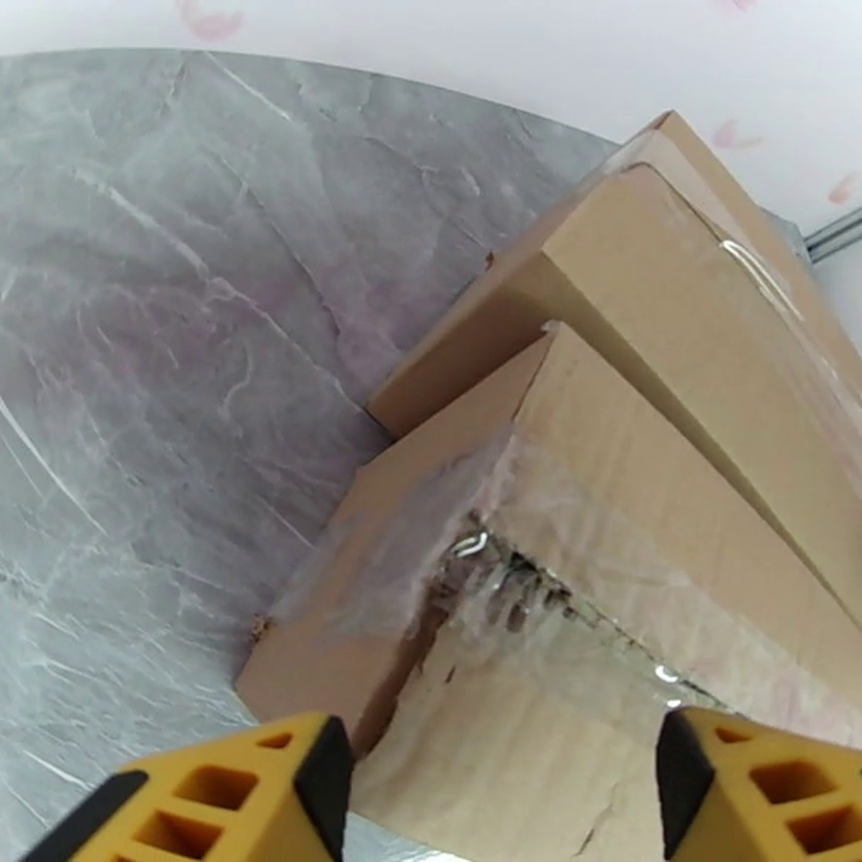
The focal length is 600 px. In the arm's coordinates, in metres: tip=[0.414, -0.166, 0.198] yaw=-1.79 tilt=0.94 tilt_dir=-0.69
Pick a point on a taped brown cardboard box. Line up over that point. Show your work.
Taped brown cardboard box: at (539, 576)
Going straight down, the gripper lands at: (452, 718)
Error right in the image ≈ 0.022 m
Error up in the image ≈ 0.030 m
Image right, in the arm's axes = (cos(yaw), sin(yaw)) = (cos(-1.79), sin(-1.79)) = (-0.217, -0.976)
Image up, in the arm's axes = (-sin(yaw), cos(yaw)) = (0.976, -0.217)
Move = error right · image right + error up · image up = 0.022 · (-0.217, -0.976) + 0.030 · (0.976, -0.217) = (0.025, -0.028) m
Target = tip + move = (0.414, -0.166) + (0.025, -0.028) = (0.439, -0.194) m
Length of the move = √(0.025² + (-0.028)²) = 0.038 m
Lined up already (within 0.02 m)? 0.038 ≥ 0.02, so no
